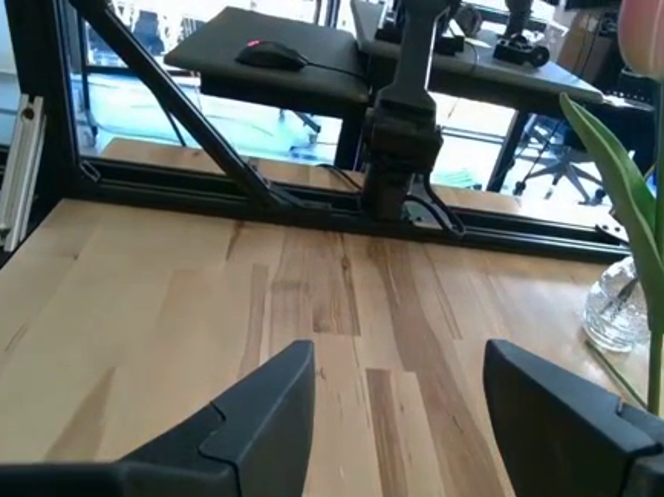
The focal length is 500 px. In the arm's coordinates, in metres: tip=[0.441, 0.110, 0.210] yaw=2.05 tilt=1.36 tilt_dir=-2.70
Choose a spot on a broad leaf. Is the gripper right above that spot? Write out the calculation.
Broad leaf: at (658, 266)
Spot straight below the gripper: below the picture
Gap right in the picture ~ 0.100 m
Gap up in the picture ~ 0.073 m
Picture right, in the arm's axes = (cos(yaw), sin(yaw)) = (cos(2.05), sin(2.05)) = (-0.461, 0.887)
Picture up, in the arm's axes = (-sin(yaw), cos(yaw)) = (-0.887, -0.461)
Move = gap right * picture right + gap up * picture up = 0.100 * (-0.461, 0.887) + 0.073 * (-0.887, -0.461) = (-0.111, 0.055) m
Goal = tip + move = (0.441, 0.110) + (-0.111, 0.055) = (0.330, 0.165) m
Length of the move = sqrt((-0.111)**2 + 0.055**2) = 0.124 m
Lined up (within 0.02 m)? 0.124 >= 0.02, so no
